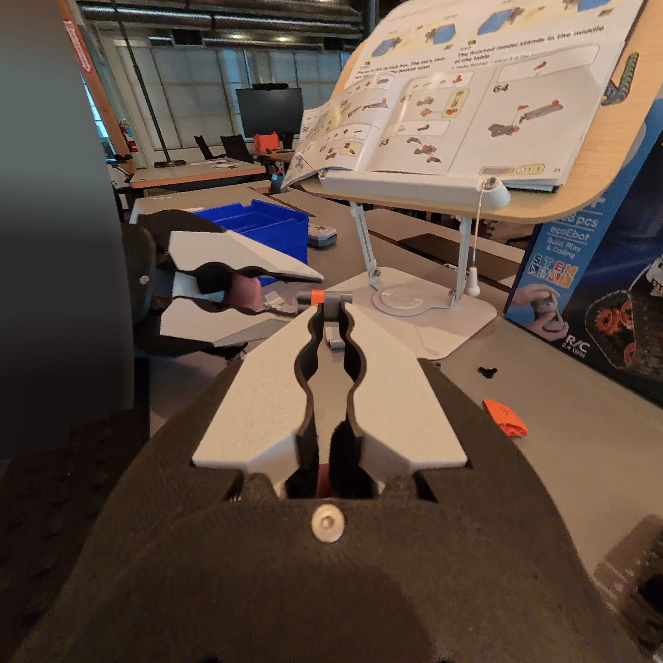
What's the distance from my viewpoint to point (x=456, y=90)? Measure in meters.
about 0.281 meters

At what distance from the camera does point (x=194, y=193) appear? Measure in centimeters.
about 147.0 centimeters

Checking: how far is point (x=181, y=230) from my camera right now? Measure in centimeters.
about 17.6 centimeters

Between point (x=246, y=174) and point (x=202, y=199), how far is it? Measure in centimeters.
about 53.9 centimeters

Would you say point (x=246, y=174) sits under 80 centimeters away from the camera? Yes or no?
no

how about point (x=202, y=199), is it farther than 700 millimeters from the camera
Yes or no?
yes

